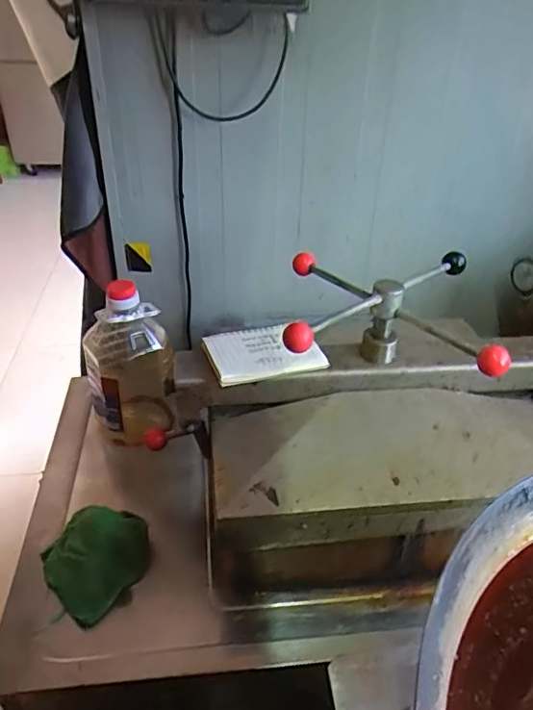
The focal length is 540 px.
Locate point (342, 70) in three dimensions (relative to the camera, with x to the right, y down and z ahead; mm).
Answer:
(116, -437, 835)

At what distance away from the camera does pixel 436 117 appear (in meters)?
0.912

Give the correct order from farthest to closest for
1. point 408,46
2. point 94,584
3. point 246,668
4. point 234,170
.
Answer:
point 234,170
point 408,46
point 94,584
point 246,668

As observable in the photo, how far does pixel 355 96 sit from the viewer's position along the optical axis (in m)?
0.876

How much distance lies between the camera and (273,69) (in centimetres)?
80.5

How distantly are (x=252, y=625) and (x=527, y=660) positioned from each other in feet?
1.241

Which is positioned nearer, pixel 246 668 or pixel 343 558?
pixel 246 668

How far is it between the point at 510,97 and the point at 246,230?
51.5 centimetres

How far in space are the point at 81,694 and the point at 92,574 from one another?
0.129 m

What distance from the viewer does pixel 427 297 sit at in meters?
1.106

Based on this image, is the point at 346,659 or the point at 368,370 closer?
the point at 346,659

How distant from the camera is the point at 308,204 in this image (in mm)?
998

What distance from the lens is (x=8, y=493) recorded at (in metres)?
2.018

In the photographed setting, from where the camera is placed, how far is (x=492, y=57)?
0.840 meters

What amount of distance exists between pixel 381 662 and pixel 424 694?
1.128ft

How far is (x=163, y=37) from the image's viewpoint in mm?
818

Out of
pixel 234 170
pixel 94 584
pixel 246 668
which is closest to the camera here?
pixel 246 668

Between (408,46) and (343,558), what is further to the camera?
(408,46)

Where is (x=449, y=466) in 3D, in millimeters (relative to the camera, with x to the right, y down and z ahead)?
(216, 131, 642)

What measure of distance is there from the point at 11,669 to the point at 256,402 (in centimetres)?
41.5

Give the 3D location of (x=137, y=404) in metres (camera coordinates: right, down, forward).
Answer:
(-0.240, 0.092, 1.008)

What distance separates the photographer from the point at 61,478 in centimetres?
83.6

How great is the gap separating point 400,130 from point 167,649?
0.855 m
